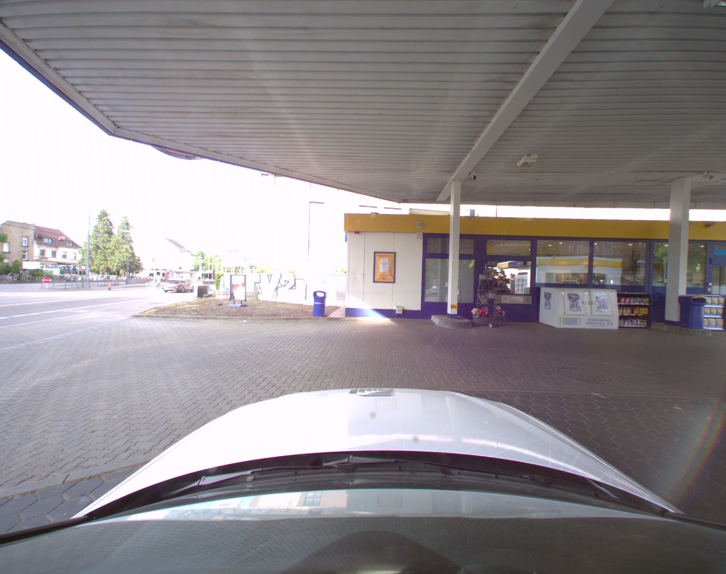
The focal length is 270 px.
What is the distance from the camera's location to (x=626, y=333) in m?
7.70

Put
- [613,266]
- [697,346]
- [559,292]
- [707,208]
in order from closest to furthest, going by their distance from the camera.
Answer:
[697,346], [559,292], [707,208], [613,266]

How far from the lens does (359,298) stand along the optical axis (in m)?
9.43

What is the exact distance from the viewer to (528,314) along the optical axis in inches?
363

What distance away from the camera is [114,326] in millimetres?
9328

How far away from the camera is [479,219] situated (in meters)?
9.14

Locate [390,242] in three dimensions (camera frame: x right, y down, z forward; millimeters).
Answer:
(787, -1476, 9346)

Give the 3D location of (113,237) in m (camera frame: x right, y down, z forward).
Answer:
(-58.75, -10.86, 62.77)

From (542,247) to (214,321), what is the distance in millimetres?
13328

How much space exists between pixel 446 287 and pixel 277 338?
226 inches

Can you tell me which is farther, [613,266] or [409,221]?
[613,266]

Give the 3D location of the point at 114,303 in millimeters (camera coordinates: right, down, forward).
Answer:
(-16225, 1152, 17403)

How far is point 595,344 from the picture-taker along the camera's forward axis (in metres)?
6.51

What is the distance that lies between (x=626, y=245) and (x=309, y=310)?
12.7 meters

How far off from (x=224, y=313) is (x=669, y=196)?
612 inches

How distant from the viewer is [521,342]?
648 cm

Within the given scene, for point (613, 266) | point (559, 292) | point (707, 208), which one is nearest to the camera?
point (559, 292)

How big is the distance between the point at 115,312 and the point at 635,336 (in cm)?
2072

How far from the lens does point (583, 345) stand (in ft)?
20.8

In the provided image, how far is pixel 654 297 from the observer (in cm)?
909

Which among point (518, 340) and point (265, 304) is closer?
point (518, 340)

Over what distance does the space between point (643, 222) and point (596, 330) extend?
425 centimetres

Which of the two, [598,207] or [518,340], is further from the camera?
[598,207]
